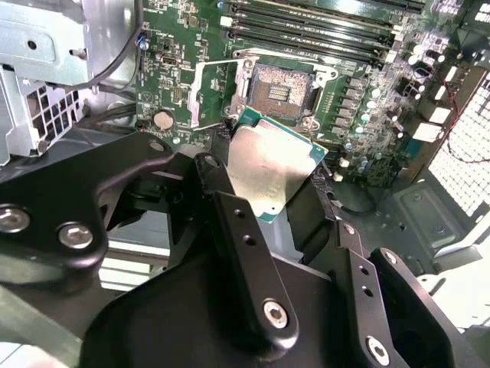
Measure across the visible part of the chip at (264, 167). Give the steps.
Physical size ≈ 4.1 cm
Opposite edges: (229, 148), (300, 187)
Size in pixels = √((300 - 229)² + (187 - 148)²) = 81 px
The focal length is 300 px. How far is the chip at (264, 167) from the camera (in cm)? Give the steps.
Distance = focal length × physical size / size in pixels = 300 × 4.1 / 81 = 15.2 cm
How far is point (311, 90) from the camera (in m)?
0.300
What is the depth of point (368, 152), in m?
0.342
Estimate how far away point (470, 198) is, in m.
0.250
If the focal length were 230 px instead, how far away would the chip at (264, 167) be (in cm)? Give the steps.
Distance = focal length × physical size / size in pixels = 230 × 4.1 / 81 = 11.6 cm
